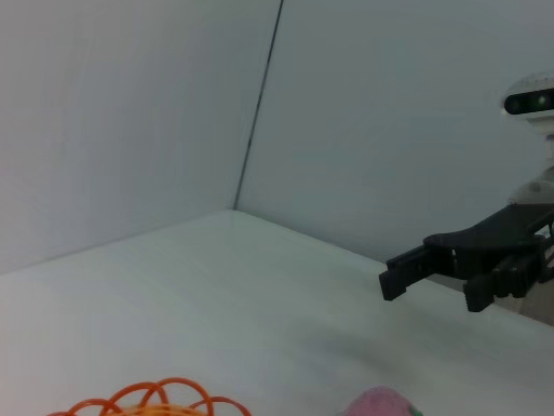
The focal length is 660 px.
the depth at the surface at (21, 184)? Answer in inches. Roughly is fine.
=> ~22 inches
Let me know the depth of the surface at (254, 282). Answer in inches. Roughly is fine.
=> ~28 inches
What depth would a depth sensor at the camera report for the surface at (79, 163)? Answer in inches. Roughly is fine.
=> ~25 inches
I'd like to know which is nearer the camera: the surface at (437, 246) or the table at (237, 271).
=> the surface at (437, 246)
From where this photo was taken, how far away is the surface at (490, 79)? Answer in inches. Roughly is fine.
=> ~33 inches
